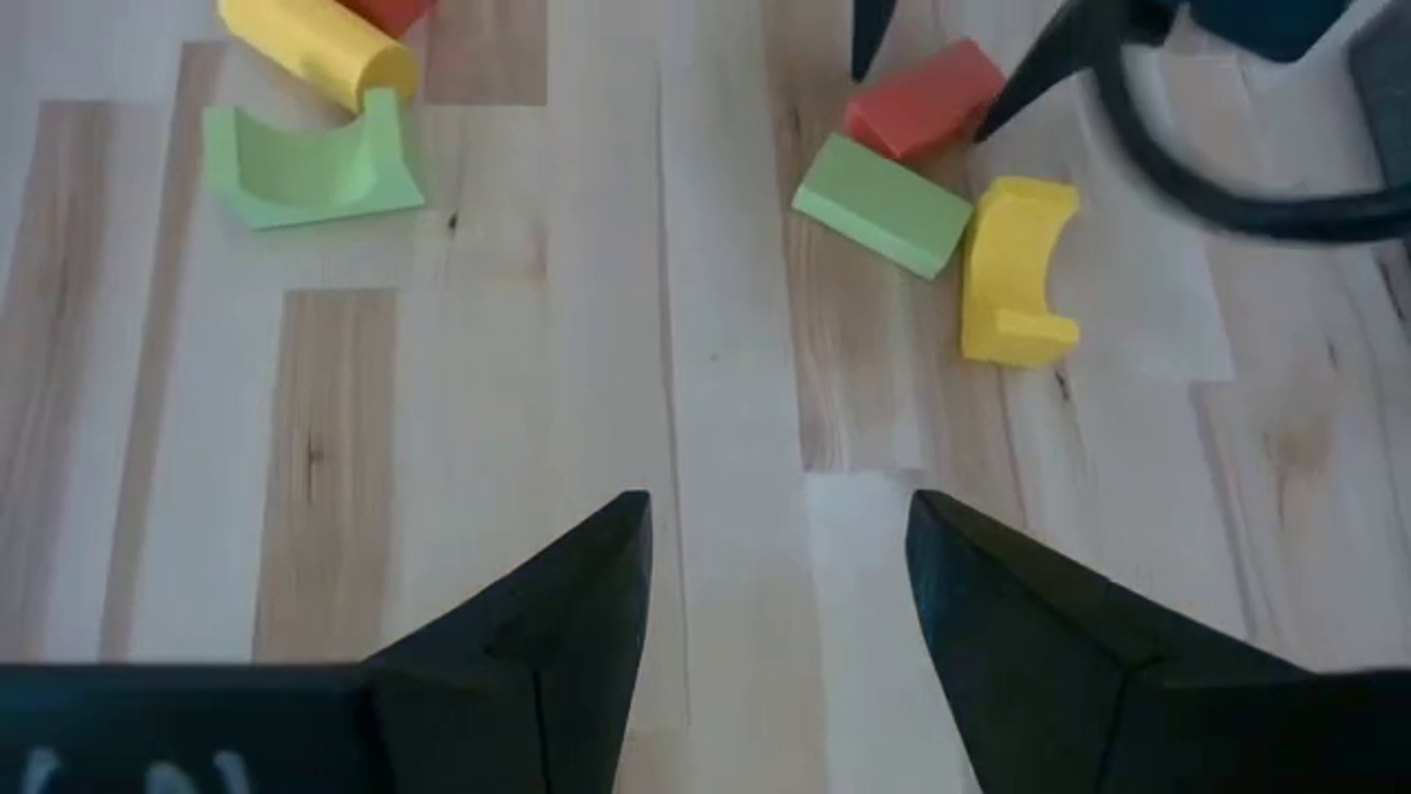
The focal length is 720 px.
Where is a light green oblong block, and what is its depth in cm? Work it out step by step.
Position in the image: (296, 177)
Opposite edges: (205, 172), (411, 148)
Size in the image = √((411 - 205)² + (172 - 148)²) = 207 px
True size ≈ 6.4 cm
Distance = focal length · true size / size in the image = 720 · 6.4 / 207 = 22.3 cm
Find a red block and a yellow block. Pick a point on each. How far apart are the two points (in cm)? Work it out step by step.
Red block: at (918, 111), depth ≈ 27.4 cm
Yellow block: at (1017, 334), depth ≈ 23.9 cm
Gap in the image plane ≈ 9.2 cm
Depth gap = 27.4 - 23.9 = 3.5 cm
Distance = √(gap in the image plane² + depth gap²) = √(9.2² + 3.5²) = 9.8 cm
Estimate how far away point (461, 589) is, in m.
0.228
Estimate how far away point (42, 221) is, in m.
0.244
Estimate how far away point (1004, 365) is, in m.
0.267
